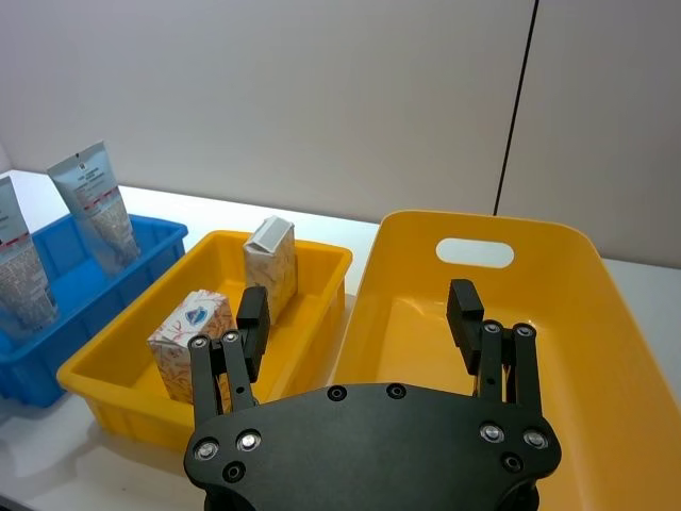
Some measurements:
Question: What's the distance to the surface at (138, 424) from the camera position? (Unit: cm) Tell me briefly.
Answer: From the viewpoint of this photo, the surface at (138, 424) is 33.2 centimeters away.

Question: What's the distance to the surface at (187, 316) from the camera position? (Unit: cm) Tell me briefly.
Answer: From the viewpoint of this photo, the surface at (187, 316) is 32.3 centimeters away.

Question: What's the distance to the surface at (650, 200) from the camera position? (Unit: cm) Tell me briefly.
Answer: From the viewpoint of this photo, the surface at (650, 200) is 51.3 centimeters away.

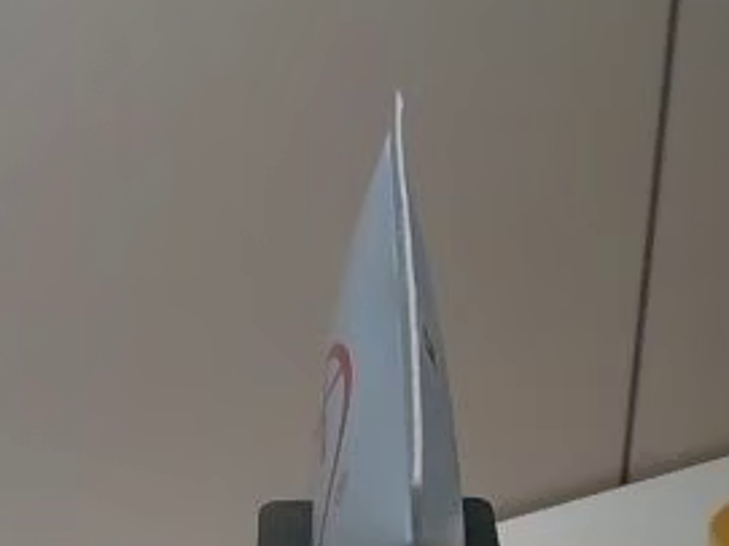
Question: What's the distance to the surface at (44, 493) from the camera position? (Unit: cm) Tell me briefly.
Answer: From the viewpoint of this photo, the surface at (44, 493) is 51.2 centimeters away.

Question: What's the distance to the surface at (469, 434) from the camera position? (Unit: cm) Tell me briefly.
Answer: From the viewpoint of this photo, the surface at (469, 434) is 63.5 centimeters away.

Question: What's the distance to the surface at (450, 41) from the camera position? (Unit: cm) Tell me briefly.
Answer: From the viewpoint of this photo, the surface at (450, 41) is 51.3 centimeters away.

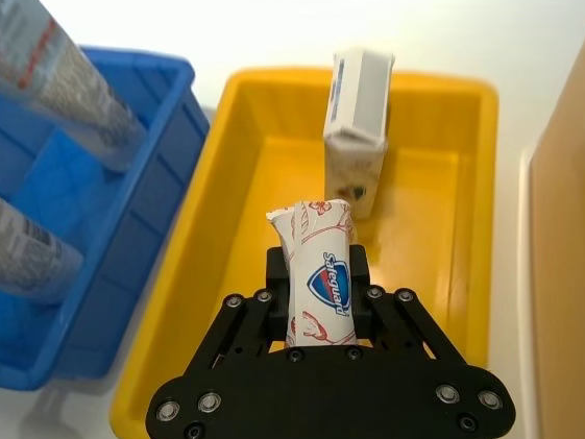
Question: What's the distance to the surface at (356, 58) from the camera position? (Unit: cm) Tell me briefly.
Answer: From the viewpoint of this photo, the surface at (356, 58) is 22.3 centimeters away.

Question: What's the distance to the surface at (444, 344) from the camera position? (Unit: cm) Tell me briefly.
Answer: From the viewpoint of this photo, the surface at (444, 344) is 13.8 centimeters away.

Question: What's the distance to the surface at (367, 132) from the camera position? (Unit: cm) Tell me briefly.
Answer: From the viewpoint of this photo, the surface at (367, 132) is 20.9 centimeters away.

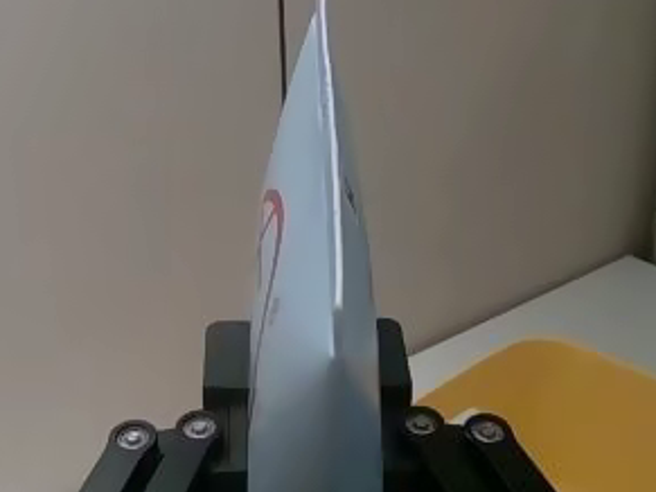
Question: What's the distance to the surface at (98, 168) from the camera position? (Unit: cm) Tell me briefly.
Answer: From the viewpoint of this photo, the surface at (98, 168) is 50.4 centimeters away.

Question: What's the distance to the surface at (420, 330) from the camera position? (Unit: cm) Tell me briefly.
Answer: From the viewpoint of this photo, the surface at (420, 330) is 78.0 centimeters away.

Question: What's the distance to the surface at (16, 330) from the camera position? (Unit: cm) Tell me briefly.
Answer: From the viewpoint of this photo, the surface at (16, 330) is 51.4 centimeters away.

